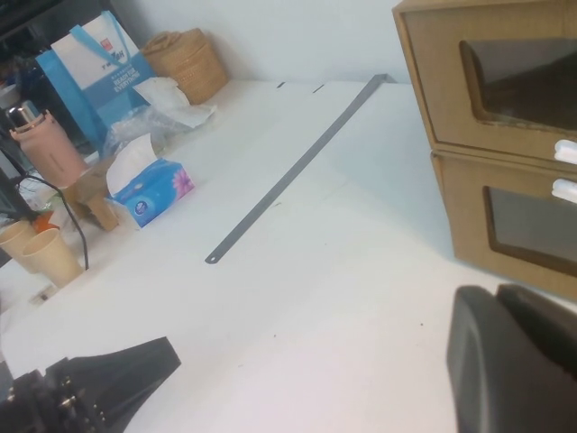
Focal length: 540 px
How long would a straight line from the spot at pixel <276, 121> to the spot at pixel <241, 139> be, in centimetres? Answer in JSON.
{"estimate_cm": 8.4}
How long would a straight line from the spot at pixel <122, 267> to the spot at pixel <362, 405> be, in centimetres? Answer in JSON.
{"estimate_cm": 54.1}
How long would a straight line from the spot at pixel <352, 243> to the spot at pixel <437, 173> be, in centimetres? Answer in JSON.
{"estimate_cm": 19.9}
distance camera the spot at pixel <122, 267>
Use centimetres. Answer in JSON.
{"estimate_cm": 91.9}
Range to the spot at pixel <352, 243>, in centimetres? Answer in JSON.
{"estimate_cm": 71.4}
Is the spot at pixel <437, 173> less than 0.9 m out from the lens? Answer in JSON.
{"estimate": true}
